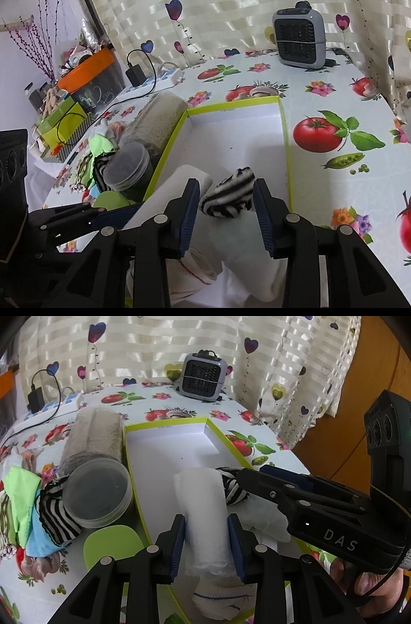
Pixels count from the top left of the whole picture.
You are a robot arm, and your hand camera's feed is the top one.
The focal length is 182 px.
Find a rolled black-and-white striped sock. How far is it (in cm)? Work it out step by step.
Pixel: (228, 196)
Edge pixels: (220, 182), (240, 210)
Size in pixels = √((240 - 220)² + (210 - 182)²) = 34 px
Real size ≈ 2.7 cm
Distance = focal length · real size / size in pixels = 182 · 2.7 / 34 = 14.5 cm
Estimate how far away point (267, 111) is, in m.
0.263
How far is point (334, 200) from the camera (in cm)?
15.0
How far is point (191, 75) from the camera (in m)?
0.510
